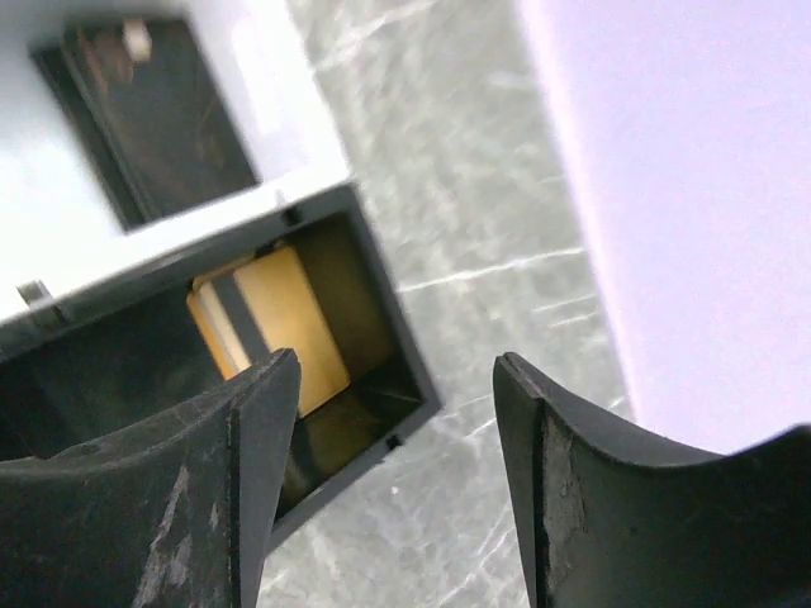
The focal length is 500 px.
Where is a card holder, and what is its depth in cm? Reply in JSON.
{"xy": [131, 81], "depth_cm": 22.1}
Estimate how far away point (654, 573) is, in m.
0.059
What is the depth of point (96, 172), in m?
0.223
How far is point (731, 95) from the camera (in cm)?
34.6
